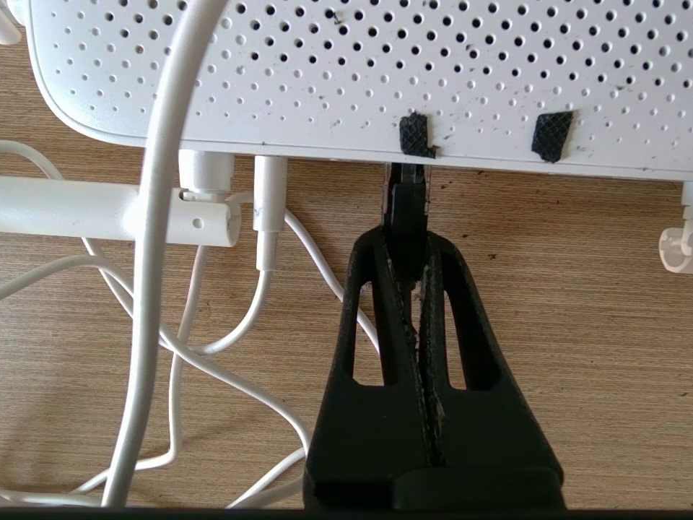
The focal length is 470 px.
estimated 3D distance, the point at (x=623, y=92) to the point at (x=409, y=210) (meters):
0.053
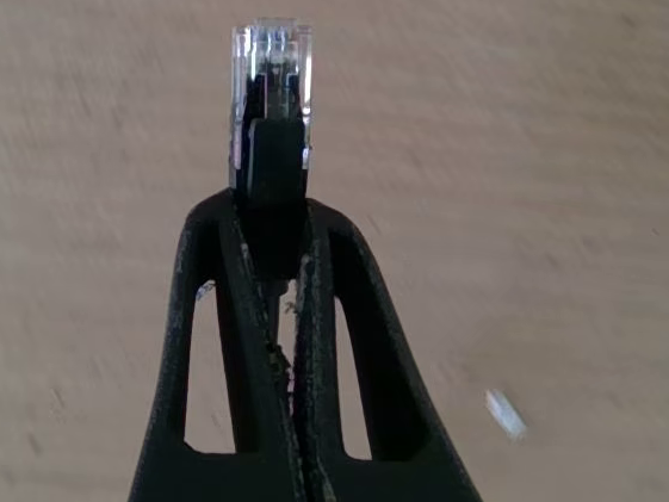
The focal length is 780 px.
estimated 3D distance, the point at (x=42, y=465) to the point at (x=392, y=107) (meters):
0.127
